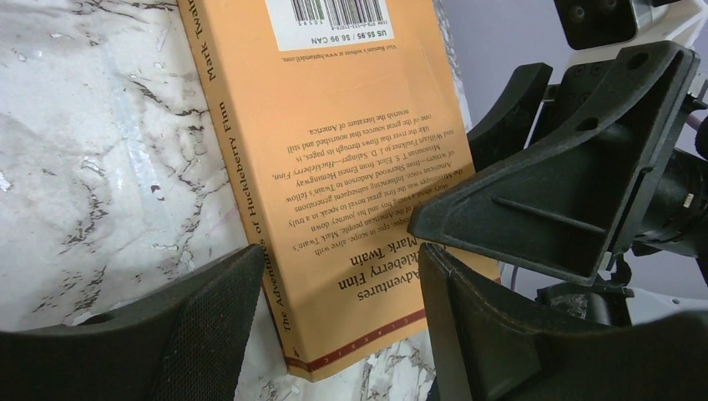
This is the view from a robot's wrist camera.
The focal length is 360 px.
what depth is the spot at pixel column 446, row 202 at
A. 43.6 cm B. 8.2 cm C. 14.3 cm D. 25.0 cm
C
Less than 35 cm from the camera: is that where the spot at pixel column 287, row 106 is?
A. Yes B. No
A
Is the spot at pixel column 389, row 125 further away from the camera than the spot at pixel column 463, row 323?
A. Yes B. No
A
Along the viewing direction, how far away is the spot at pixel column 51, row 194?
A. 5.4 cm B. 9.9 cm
B
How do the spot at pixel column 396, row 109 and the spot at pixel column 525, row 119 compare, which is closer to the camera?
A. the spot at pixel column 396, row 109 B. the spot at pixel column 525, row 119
A
